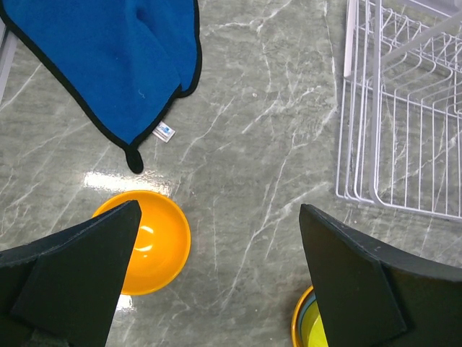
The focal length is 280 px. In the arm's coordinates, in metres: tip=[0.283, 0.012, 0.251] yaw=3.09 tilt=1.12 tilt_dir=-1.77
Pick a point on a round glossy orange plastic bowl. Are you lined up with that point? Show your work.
Round glossy orange plastic bowl: at (162, 243)
Spot straight below the gripper: (180, 223)
Error right in the image ≈ -0.017 m
Error up in the image ≈ -0.023 m
Image right, in the arm's axes = (cos(yaw), sin(yaw)) = (cos(3.09), sin(3.09)) = (-0.999, 0.052)
Image up, in the arm's axes = (-sin(yaw), cos(yaw)) = (-0.052, -0.999)
Move = error right × image right + error up × image up = -0.017 × (-0.999, 0.052) + (-0.023) × (-0.052, -0.999) = (0.018, 0.022) m
Target = tip + move = (0.283, 0.012) + (0.018, 0.022) = (0.301, 0.034) m
Distance to move = √(0.018² + 0.022²) = 0.028 m
Lined up (within 0.02 m)? 0.028 ≥ 0.02, so no
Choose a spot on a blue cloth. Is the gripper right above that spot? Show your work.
Blue cloth: at (125, 56)
Spot straight below the gripper: (180, 223)
Error right in the image ≈ -0.081 m
Error up in the image ≈ 0.224 m
Image right, in the arm's axes = (cos(yaw), sin(yaw)) = (cos(3.09), sin(3.09)) = (-0.999, 0.052)
Image up, in the arm's axes = (-sin(yaw), cos(yaw)) = (-0.052, -0.999)
Move = error right × image right + error up × image up = -0.081 × (-0.999, 0.052) + 0.224 × (-0.052, -0.999) = (0.069, -0.228) m
Target = tip + move = (0.283, 0.012) + (0.069, -0.228) = (0.352, -0.216) m
Distance to move = √(0.069² + (-0.228)²) = 0.238 m
Lined up (within 0.02 m)? 0.238 ≥ 0.02, so no
